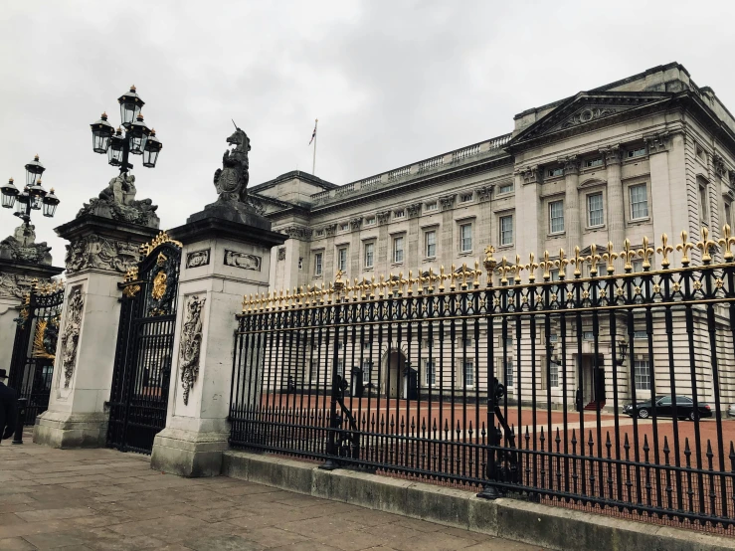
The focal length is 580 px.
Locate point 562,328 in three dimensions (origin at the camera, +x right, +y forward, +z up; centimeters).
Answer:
(195, 585, -53)

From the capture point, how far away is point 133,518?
233 inches

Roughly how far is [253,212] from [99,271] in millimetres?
4253

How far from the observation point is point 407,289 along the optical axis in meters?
7.23

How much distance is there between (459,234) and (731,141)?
18.7 metres

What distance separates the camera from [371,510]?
260 inches

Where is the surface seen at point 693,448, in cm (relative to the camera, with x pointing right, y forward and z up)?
(716, 1280, -379)

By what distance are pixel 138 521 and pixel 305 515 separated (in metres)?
1.69

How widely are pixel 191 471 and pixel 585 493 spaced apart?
17.7 ft

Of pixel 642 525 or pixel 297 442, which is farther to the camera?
pixel 297 442

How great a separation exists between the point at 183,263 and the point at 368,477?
16.3 ft

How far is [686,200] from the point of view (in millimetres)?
31203

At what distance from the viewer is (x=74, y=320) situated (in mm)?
11930

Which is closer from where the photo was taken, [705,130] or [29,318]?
[29,318]

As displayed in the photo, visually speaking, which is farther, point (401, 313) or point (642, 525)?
point (401, 313)

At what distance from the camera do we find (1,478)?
7688 mm

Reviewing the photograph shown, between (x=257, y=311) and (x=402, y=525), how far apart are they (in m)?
4.08

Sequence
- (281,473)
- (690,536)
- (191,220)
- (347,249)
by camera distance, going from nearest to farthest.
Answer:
(690,536)
(281,473)
(191,220)
(347,249)

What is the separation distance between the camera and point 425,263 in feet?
155

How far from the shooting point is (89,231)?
38.7ft

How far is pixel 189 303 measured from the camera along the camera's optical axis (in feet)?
30.7

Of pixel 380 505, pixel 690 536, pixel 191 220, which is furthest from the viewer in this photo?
pixel 191 220

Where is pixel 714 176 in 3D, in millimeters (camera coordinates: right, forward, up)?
(20929, 35188, 5967)
